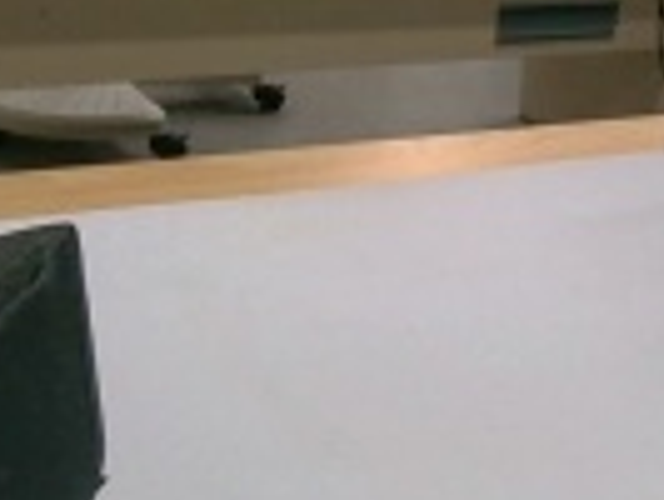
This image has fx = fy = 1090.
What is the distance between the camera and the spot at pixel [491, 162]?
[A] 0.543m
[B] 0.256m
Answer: [A]
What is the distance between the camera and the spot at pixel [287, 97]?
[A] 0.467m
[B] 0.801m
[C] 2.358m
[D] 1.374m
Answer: [C]
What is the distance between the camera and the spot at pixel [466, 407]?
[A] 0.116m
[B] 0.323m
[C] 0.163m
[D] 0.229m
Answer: [B]
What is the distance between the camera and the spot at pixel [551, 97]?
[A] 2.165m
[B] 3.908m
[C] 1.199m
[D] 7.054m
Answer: [A]
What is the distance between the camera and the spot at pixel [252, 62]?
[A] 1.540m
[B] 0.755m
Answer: [A]
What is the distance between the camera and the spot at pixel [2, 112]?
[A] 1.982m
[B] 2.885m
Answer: [A]
